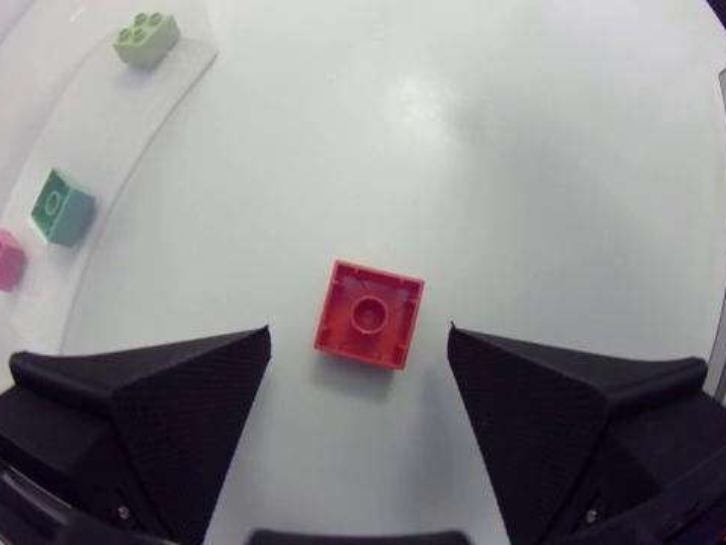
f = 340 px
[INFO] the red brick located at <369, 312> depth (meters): 0.121
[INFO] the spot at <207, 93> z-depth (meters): 0.153
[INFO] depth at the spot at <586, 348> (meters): 0.134
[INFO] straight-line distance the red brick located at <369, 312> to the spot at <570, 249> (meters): 0.100
